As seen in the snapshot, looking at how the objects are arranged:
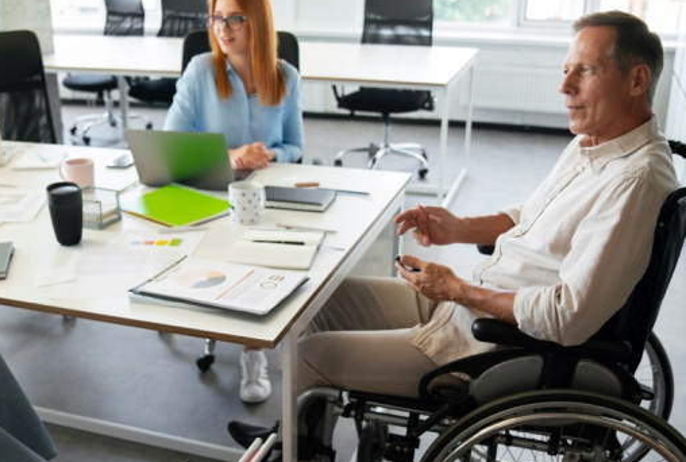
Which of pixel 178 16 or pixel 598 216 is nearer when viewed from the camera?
pixel 598 216

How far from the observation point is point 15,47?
327 centimetres

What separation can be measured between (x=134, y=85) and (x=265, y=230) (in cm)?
360

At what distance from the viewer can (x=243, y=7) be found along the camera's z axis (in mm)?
2914

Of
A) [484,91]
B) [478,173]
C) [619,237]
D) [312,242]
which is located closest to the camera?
[619,237]

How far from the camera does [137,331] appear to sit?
129 inches

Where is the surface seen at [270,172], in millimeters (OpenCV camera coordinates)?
(-240, -193, 2769)

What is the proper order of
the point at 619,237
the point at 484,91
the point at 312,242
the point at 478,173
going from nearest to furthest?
1. the point at 619,237
2. the point at 312,242
3. the point at 478,173
4. the point at 484,91

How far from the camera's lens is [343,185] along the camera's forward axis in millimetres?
2652

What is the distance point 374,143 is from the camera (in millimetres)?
5862

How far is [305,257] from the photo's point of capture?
202 centimetres

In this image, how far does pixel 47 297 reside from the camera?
1.84 metres

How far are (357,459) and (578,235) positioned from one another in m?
0.83

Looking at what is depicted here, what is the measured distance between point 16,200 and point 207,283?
91 centimetres

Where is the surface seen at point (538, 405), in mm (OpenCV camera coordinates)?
(377, 340, 1647)

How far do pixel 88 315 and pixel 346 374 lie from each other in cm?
59

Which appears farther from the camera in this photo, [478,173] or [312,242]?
[478,173]

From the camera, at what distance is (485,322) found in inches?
68.0

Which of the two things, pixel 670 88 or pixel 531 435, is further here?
pixel 670 88

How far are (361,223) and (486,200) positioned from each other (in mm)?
2738

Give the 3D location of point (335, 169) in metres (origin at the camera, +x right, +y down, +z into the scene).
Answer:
(-0.03, -0.21, 2.85)

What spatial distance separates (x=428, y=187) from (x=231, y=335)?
11.2 ft

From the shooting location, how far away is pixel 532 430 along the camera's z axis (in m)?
1.79
